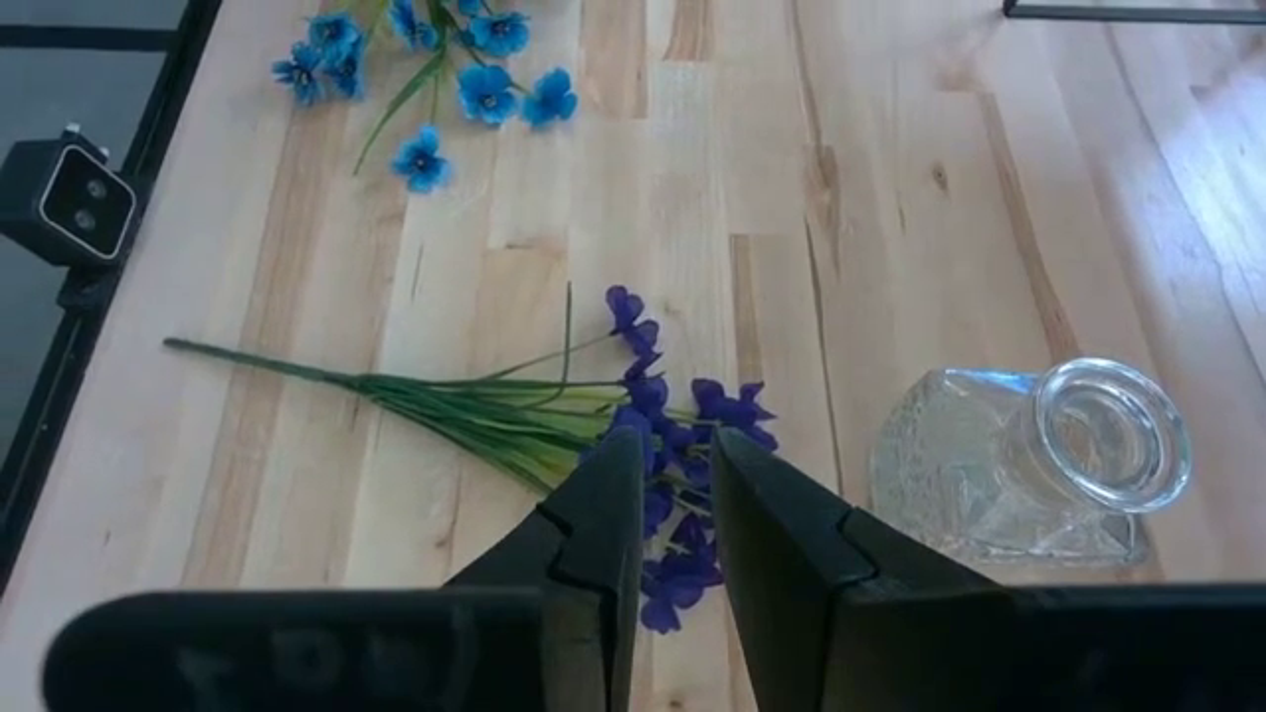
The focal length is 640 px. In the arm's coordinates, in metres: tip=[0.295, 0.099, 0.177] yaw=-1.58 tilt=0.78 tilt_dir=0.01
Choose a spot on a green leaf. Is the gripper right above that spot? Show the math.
Green leaf: pixel (432, 66)
Spot straight below the gripper: (664, 569)
Gap right in the image: about -0.136 m
Gap up in the image: about 0.289 m
Image right, in the arm's axes = (cos(yaw), sin(yaw)) = (cos(-1.58), sin(-1.58)) = (-0.009, -1.000)
Image up, in the arm's axes = (-sin(yaw), cos(yaw)) = (1.000, -0.009)
Move = gap right * image right + gap up * image up = -0.136 * (-0.009, -1.000) + 0.289 * (1.000, -0.009) = (0.290, 0.133) m
Target = tip + move = (0.295, 0.099) + (0.290, 0.133) = (0.585, 0.232) m
Length of the move = sqrt(0.290^2 + 0.133^2) = 0.319 m
Lined up (within 0.02 m)? 0.319 >= 0.02, so no
